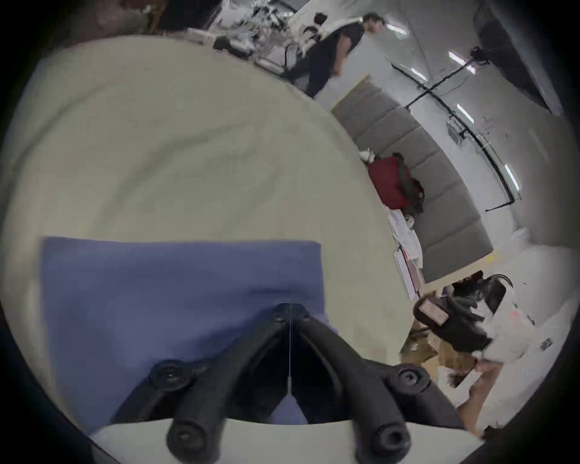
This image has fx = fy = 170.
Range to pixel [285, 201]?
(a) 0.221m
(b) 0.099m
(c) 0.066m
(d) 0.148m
(a) 0.221m
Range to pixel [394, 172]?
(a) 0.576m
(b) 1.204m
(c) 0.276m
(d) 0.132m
(a) 0.576m
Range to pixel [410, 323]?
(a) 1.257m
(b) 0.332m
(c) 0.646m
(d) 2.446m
(b) 0.332m
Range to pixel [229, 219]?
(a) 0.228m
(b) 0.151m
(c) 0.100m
(b) 0.151m
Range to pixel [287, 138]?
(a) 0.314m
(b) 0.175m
(a) 0.314m
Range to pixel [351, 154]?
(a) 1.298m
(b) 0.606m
(b) 0.606m
